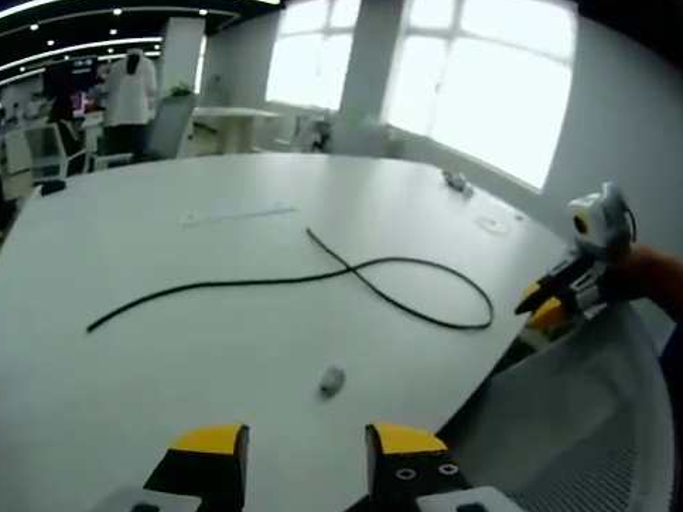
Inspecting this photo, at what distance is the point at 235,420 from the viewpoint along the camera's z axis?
0.258 metres

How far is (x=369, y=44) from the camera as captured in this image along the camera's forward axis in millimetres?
2642

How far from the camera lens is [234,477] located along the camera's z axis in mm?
61

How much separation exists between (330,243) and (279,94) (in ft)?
13.395

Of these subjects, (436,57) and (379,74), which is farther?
(379,74)

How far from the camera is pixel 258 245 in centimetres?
57.1

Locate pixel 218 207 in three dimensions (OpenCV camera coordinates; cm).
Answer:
(-30.2, -12.8, 69.6)

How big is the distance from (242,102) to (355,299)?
16.844 ft

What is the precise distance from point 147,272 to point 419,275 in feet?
1.712

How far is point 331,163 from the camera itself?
54.14 inches

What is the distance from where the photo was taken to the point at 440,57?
222.3 centimetres

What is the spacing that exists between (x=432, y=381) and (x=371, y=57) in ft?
10.736

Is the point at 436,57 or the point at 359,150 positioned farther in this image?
the point at 436,57

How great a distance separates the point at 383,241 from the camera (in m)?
0.720

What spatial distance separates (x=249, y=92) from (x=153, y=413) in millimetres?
5170

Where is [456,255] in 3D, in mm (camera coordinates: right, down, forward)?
(309, -8, 767)

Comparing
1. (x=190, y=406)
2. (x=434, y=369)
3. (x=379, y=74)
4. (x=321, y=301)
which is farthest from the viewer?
(x=379, y=74)

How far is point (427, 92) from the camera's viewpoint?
7.972 feet

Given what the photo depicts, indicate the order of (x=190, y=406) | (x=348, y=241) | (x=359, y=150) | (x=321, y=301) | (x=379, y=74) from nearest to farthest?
1. (x=190, y=406)
2. (x=321, y=301)
3. (x=348, y=241)
4. (x=359, y=150)
5. (x=379, y=74)

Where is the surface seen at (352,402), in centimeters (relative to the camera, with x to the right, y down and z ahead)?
(1.6, 16.7, 31.6)

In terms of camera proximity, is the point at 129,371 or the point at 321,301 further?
the point at 321,301

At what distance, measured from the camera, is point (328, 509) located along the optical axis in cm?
19.9

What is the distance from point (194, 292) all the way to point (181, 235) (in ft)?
0.634
